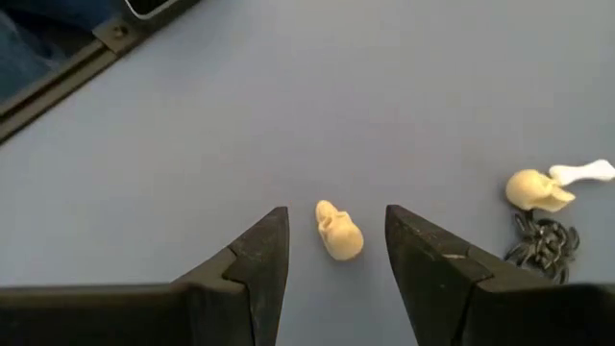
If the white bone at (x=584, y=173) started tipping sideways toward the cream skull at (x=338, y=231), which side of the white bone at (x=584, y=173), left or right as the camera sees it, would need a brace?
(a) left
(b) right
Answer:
(a) left
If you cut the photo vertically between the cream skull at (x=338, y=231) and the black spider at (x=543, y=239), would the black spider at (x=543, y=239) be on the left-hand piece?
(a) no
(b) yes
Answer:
(a) no
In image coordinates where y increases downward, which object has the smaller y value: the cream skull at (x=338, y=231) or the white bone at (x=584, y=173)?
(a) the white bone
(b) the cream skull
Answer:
(a) the white bone
